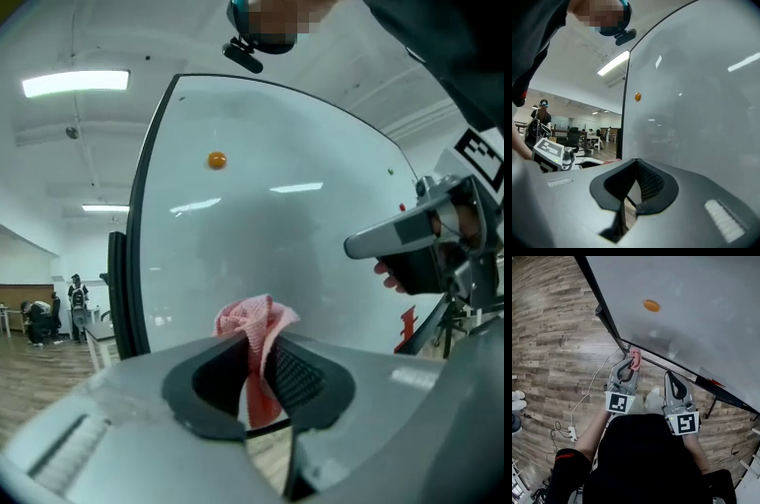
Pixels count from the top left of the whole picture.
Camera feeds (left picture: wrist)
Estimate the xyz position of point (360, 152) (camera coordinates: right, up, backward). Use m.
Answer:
(0.330, 0.307, -0.343)

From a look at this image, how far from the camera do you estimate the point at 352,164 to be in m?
0.311

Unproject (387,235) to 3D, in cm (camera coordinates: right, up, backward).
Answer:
(11.5, 1.4, -10.0)

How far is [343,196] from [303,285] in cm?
20.9

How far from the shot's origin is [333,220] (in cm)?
25.1

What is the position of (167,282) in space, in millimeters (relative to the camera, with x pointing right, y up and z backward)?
(-109, -39, -176)

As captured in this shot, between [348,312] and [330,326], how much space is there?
46 mm

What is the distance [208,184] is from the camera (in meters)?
0.214

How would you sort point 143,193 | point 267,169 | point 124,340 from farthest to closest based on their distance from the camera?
1. point 267,169
2. point 143,193
3. point 124,340

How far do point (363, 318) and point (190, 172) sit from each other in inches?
15.63

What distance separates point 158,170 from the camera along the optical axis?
202 millimetres

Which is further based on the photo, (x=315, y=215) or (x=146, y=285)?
(x=315, y=215)

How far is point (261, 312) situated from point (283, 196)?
0.674 feet

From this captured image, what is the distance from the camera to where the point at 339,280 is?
0.228 metres

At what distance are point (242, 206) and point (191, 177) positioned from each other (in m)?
0.095

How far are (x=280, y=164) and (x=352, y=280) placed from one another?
0.249m

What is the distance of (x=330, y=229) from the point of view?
0.804 feet

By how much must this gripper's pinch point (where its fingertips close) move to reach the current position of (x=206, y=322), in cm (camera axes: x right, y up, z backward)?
(-6.8, -3.5, -6.8)

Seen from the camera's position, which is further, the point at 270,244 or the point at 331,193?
the point at 331,193

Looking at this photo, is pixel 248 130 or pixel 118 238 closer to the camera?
pixel 118 238

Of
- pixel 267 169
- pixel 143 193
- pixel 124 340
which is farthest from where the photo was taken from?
pixel 267 169

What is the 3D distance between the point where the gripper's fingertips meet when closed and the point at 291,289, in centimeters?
11.0

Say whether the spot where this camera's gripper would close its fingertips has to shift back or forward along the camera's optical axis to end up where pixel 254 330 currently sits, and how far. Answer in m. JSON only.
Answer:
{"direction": "back", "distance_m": 0.028}

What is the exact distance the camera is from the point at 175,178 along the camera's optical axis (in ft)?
0.673

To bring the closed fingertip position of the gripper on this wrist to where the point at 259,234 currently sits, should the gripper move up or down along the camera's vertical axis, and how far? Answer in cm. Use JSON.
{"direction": "up", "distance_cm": 8.1}

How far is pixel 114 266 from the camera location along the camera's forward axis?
5.97 inches

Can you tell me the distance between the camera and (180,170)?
210 mm
